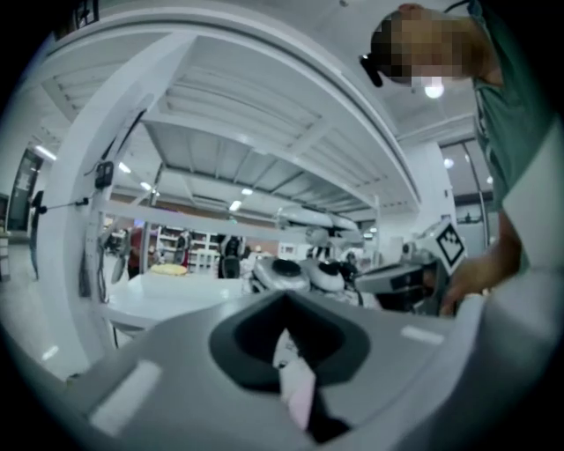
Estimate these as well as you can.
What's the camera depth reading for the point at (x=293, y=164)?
27.0in

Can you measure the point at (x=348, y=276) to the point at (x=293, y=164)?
39.9in

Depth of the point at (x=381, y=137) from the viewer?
52.5in

